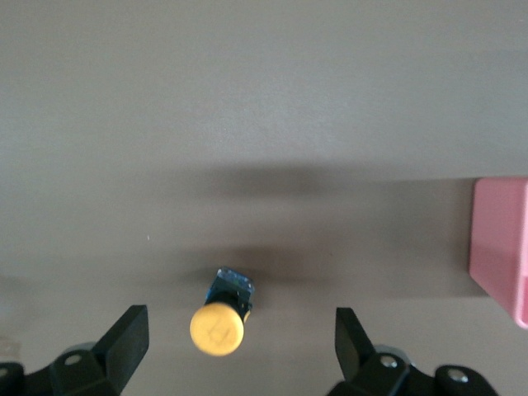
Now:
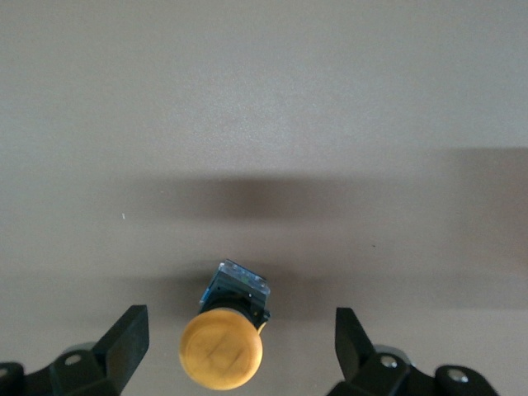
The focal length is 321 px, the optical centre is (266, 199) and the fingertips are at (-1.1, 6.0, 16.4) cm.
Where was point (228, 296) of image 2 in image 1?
[223, 294]
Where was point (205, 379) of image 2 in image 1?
[207, 348]
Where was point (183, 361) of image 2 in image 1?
[192, 337]
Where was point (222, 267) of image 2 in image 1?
[219, 273]
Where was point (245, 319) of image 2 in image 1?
[233, 310]
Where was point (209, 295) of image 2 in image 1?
[210, 293]
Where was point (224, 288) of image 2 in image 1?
[220, 288]
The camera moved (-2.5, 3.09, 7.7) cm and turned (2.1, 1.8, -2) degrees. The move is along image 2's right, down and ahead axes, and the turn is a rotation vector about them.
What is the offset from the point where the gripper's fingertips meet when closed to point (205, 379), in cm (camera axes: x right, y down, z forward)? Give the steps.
Same point in image 1: (207, 348)
Lens distortion: small
Corrected for the turn = (207, 348) rotated by (-2.1, -1.8, 2) degrees = (190, 361)
Shift in y = 361 − 379 = -18 px
Pixels from centre = 361 − 199 = 162 px
Depth = (focal length × move down − pixels from centre × move ahead) / shift = (321 × 3.09 − 162 × 7.7) / (-18) = (991.89 − 1247.4) / (-18) = -255.51 / (-18) = 14.2 cm
Right of the camera ≈ -2.7 cm
Down from the camera ≈ 8.1 cm
Offset = (right, down, depth) − fingertips = (-2.7, 8.1, 14.2) − (-1.1, 6.0, 16.4) = (-1.6, 2.1, -2.2) cm
Between the fingers? no
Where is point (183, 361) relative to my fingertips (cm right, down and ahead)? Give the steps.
Same point in image 1: (192, 337)
Lens distortion: small
Corrected for the turn = (192, 337) rotated by (-2.1, -1.8, 2) degrees = (175, 349)
Shift in y = 349 − 361 = -12 px
Pixels from centre = 349 − 199 = 150 px
Depth = (focal length × move down − pixels from centre × move ahead) / shift = (321 × 3.09 − 150 × 7.7) / (-12) = (991.89 − 1155) / (-12) = -163.11 / (-12) = 13.6 cm
Right of the camera = (x − centre x) × depth / focal length = (183 − 266) × 13.6 / 321 = -3.5 cm
Down from the camera = (y − centre y) × depth / focal length = (361 − 199) × 13.6 / 321 = 6.9 cm
Offset = (right, down, depth) − fingertips = (-3.5, 6.9, 13.6) − (-1.1, 6.0, 16.4) = (-2.4, 0.9, -2.8) cm
Between the fingers? maybe
